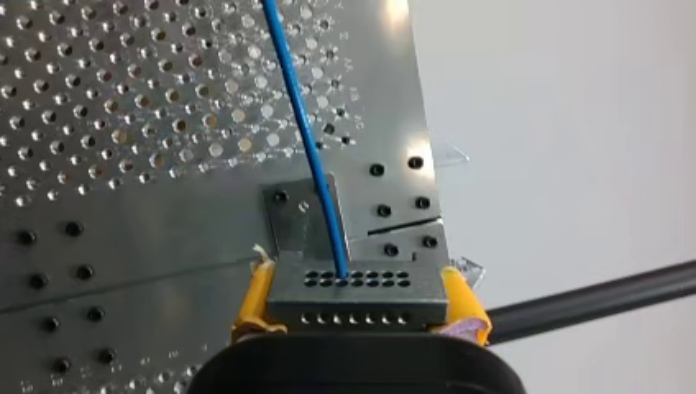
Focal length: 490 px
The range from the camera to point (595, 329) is 16.8 inches.
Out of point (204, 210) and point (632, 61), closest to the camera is point (204, 210).
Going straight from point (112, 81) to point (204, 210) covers 4.1 inches.
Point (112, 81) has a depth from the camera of 13.0 inches.
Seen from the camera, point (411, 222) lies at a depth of 14.5 inches.
